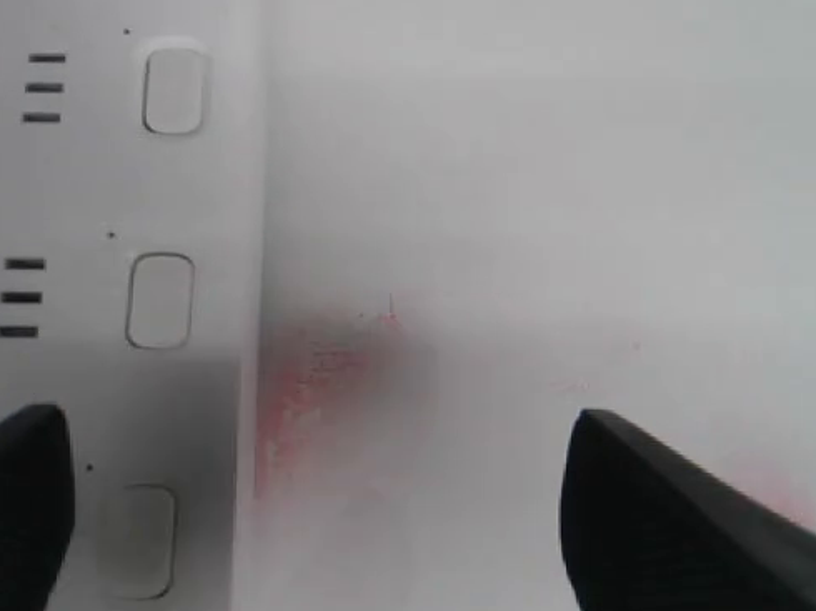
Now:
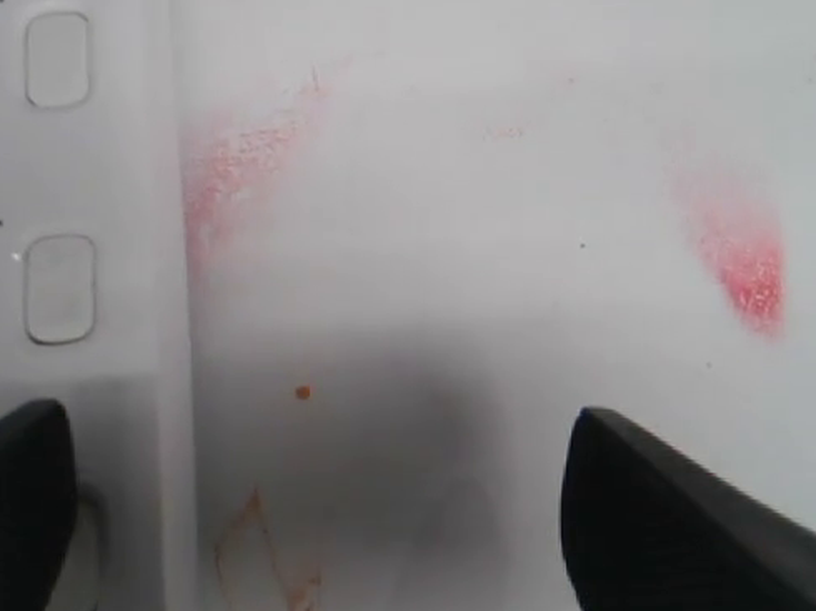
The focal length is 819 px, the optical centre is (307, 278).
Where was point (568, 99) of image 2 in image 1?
[625, 364]
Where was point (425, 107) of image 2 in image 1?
[490, 351]
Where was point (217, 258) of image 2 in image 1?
[278, 476]
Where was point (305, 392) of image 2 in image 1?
out of view
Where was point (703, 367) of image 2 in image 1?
out of view
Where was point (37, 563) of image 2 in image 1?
on the gripper
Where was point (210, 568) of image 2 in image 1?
out of view
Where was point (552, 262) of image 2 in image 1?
hidden
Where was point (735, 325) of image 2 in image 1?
out of view
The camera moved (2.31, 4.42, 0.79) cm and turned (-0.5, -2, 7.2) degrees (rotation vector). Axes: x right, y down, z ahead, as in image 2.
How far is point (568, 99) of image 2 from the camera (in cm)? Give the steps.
Same point in image 1: (625, 364)
Lens distortion: small
With the camera's turn undone = (625, 364) rotated by (0.5, 2, -7.2) degrees = (666, 315)
Disparity in y = 315 - 99 = 216 px
Pixels from centre = 315 - 278 = 37 px
Depth = (focal length × move down - pixels from centre × move ahead) / disparity = (819 × 4.42 - 37 × 0.79) / 216 = (3619.98 - 29.23) / 216 = 3590.75 / 216 = 16.6 cm
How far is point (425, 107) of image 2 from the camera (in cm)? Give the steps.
Same point in image 1: (490, 351)
Lens distortion: small
With the camera's turn undone = (490, 351) rotated by (0.5, 2, -7.2) degrees = (527, 319)
Disparity in y = 319 - 107 = 212 px
Pixels from centre = 319 - 278 = 41 px
Depth = (focal length × move down - pixels from centre × move ahead) / disparity = (819 × 4.42 - 41 × 0.79) / 212 = (3619.98 - 32.39) / 212 = 3587.59 / 212 = 16.9 cm
